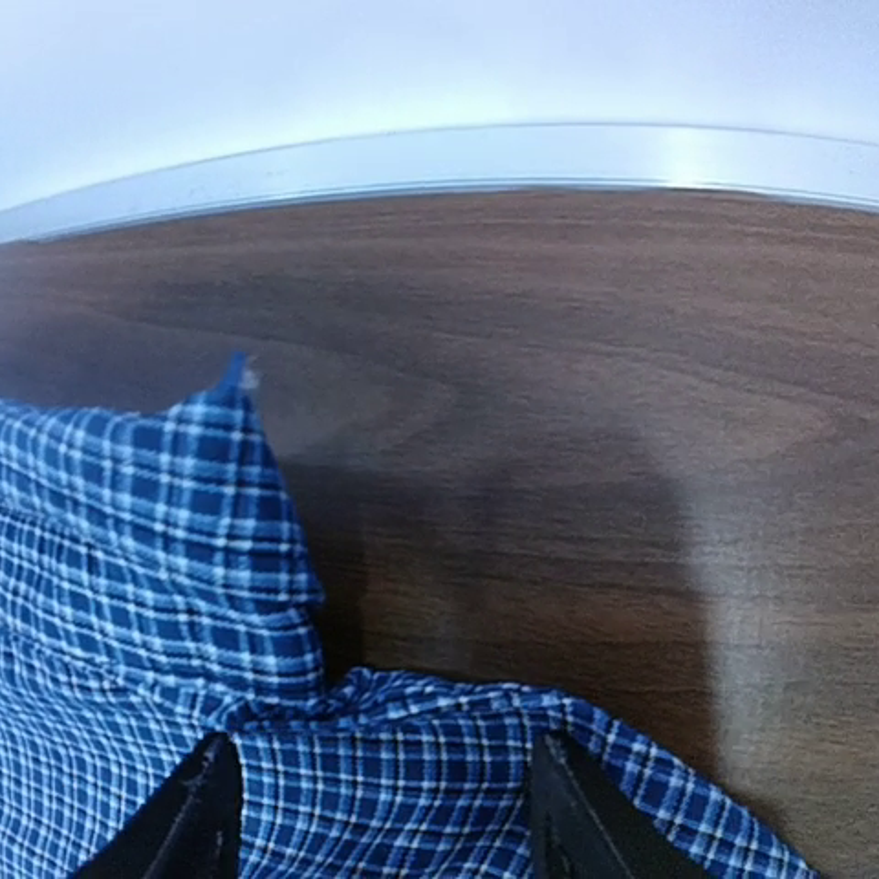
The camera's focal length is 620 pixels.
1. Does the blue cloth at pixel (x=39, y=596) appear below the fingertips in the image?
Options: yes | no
no
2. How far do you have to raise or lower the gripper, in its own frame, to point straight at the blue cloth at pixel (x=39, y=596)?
up: 1.8 centimeters
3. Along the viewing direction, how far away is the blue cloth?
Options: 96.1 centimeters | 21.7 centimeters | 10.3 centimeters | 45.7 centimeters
10.3 centimeters
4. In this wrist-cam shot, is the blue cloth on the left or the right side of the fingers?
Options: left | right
left
